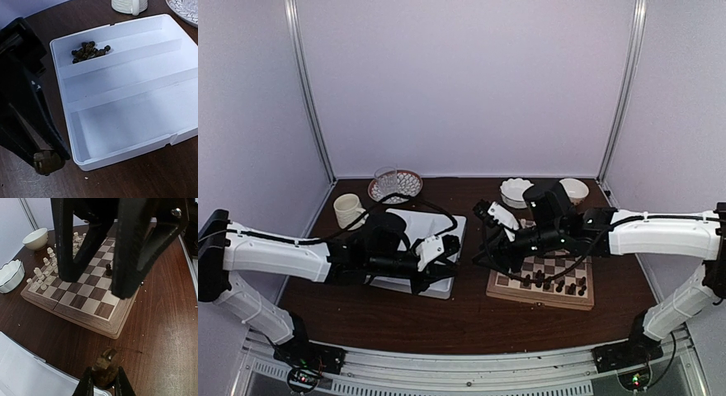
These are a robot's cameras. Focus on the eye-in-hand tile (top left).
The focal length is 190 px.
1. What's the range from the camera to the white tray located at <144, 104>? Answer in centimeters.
32.2 centimeters
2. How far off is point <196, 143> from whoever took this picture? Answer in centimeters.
27.8 centimeters
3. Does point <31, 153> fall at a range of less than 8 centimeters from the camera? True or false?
False
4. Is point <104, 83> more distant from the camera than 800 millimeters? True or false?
False
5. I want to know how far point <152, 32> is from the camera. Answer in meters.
0.426 meters
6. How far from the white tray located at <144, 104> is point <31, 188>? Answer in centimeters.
22.9 centimeters
